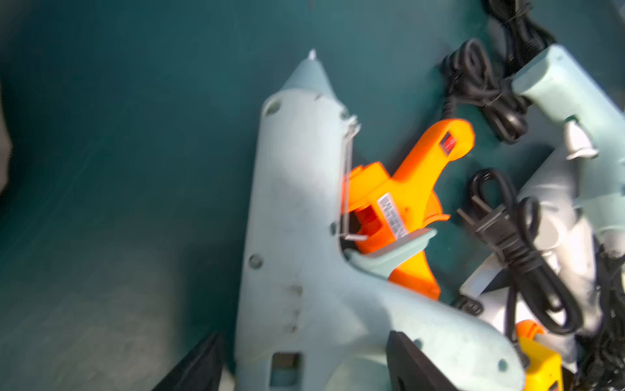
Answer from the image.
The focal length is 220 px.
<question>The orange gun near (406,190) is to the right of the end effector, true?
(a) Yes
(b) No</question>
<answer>(a)</answer>
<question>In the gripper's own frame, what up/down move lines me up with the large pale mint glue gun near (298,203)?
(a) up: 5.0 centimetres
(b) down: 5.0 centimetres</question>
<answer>(a)</answer>
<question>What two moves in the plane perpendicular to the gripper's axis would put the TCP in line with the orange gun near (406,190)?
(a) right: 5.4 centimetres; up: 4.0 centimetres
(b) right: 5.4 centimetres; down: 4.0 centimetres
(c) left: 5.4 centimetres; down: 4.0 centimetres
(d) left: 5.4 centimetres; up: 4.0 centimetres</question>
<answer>(a)</answer>
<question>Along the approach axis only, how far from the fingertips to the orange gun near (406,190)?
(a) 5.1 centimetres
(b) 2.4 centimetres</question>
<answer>(a)</answer>
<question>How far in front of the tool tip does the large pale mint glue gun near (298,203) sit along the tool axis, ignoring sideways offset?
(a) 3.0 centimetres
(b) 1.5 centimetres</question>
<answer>(b)</answer>
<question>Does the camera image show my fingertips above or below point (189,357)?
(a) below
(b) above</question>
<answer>(b)</answer>
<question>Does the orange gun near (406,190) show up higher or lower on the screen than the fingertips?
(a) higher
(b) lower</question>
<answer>(a)</answer>
